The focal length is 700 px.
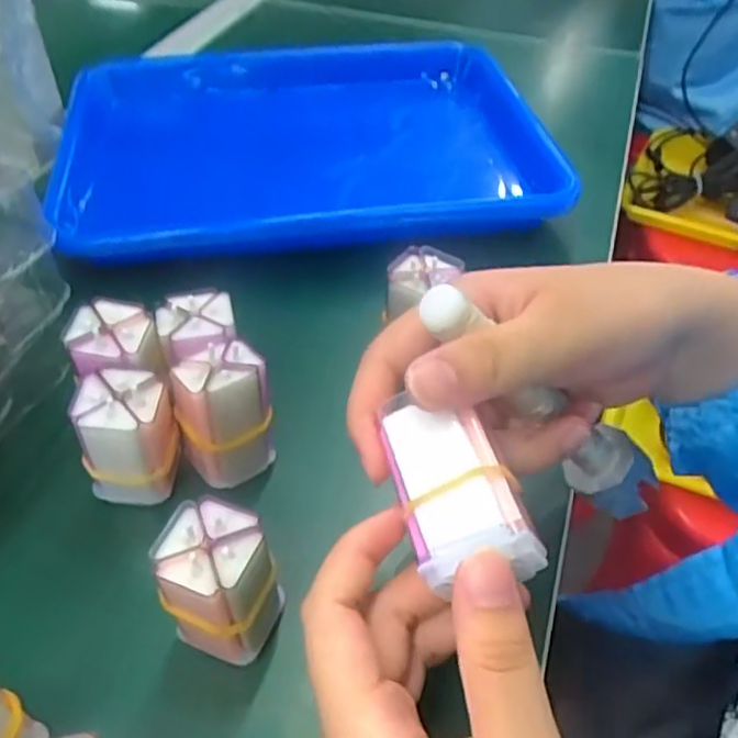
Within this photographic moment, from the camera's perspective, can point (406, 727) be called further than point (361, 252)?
No

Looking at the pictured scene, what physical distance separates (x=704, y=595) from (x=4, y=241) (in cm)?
30.6

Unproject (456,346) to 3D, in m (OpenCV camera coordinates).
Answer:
(0.027, -0.007, 0.214)

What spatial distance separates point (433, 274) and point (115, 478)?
0.172m

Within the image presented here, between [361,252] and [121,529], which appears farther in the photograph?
[361,252]

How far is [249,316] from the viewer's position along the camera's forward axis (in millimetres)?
449

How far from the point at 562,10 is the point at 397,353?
1073 mm

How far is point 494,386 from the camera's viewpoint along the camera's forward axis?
0.212 metres

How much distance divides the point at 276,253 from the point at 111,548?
0.691 feet

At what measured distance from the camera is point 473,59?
0.591m

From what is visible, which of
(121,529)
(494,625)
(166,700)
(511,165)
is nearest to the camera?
(494,625)

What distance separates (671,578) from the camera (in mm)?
266

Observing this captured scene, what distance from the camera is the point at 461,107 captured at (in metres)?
0.572

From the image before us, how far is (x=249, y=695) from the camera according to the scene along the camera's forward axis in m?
0.269

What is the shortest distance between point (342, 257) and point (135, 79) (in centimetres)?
25.2

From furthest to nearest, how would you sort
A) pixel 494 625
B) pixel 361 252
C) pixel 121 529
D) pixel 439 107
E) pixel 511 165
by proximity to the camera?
1. pixel 439 107
2. pixel 511 165
3. pixel 361 252
4. pixel 121 529
5. pixel 494 625

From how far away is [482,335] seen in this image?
8.62 inches

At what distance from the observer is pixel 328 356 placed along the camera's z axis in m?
0.452

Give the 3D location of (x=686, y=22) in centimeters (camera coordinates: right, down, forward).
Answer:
(49.6, -54.1, 109.6)

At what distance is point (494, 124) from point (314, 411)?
0.264m

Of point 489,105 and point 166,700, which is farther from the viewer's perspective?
point 489,105

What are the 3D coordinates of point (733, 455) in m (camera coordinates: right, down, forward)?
(0.146, 0.035, 0.282)

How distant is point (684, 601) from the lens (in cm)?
26.5
